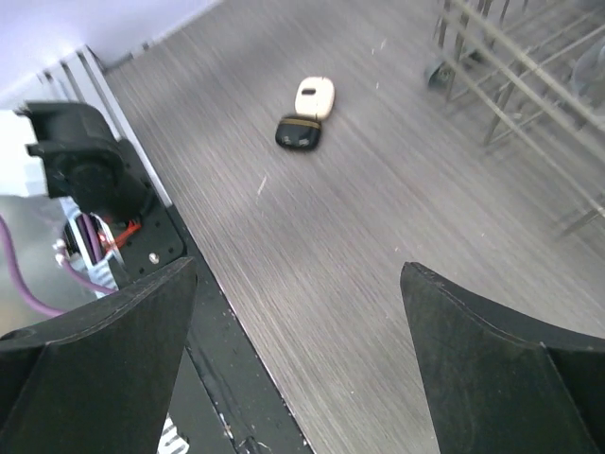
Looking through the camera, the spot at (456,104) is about 42.1 centimetres away.
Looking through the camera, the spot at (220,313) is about 38.7 centimetres away.
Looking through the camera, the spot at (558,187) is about 36.5 centimetres away.
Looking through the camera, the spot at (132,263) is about 42.0 centimetres away.
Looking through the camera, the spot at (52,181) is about 32.6 centimetres away.
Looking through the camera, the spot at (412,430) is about 31.7 centimetres away.
